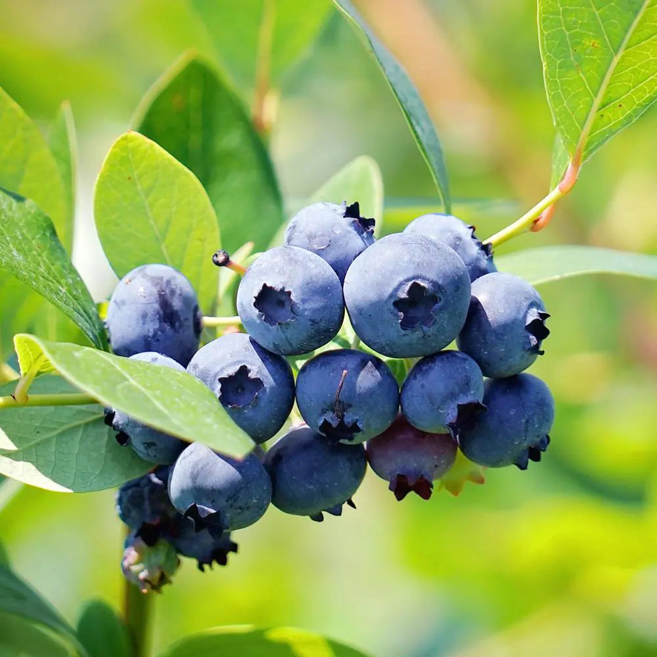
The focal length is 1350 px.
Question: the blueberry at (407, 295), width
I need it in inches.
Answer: 0.6 inches.

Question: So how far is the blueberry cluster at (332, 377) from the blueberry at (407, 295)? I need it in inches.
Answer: 0.6 inches.

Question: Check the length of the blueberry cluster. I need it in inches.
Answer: 2.3 inches.

